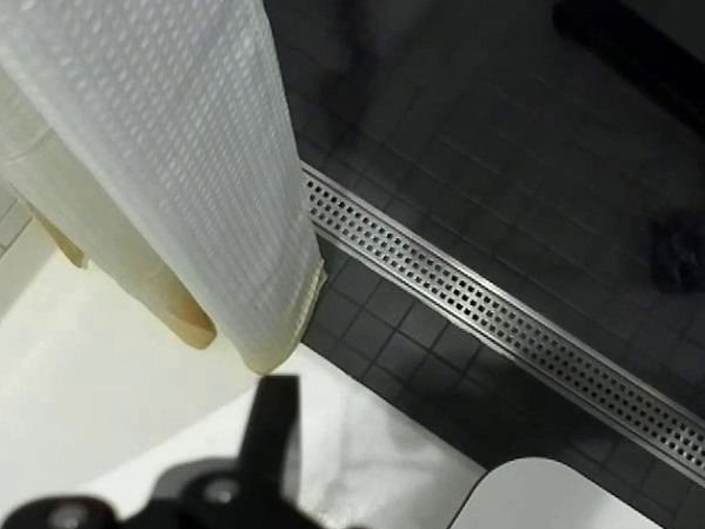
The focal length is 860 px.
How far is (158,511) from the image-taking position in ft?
0.389

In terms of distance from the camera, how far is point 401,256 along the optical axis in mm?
1153

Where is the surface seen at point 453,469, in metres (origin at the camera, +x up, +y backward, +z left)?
(-0.261, -1.078, -0.129)

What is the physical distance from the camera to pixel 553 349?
111.9 centimetres

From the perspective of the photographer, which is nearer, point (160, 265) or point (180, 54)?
point (180, 54)

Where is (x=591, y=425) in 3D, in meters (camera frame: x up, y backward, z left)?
(-0.208, -1.093, -0.308)

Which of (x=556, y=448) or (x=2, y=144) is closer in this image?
(x=2, y=144)

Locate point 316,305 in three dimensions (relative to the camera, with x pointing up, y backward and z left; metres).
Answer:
(-0.055, -1.134, 0.048)

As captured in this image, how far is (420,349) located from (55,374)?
0.467m

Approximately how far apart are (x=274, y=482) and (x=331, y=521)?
0.984 m

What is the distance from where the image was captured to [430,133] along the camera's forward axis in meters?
1.206

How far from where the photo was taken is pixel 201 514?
4.29 inches

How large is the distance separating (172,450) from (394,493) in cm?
28.4

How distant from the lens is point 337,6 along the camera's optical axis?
1270mm

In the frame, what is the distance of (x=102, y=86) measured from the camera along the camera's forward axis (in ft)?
1.261

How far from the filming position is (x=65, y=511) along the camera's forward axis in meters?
0.106

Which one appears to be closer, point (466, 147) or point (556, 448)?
point (556, 448)

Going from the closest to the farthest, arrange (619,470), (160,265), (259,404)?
(259,404) → (160,265) → (619,470)

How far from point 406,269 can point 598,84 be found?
38.6 cm

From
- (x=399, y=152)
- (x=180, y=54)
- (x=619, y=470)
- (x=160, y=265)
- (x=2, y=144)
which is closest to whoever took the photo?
(x=180, y=54)

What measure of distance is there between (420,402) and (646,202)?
416mm

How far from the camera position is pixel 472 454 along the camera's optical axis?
1.083 metres

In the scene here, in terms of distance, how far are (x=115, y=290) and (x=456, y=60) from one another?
0.567 m
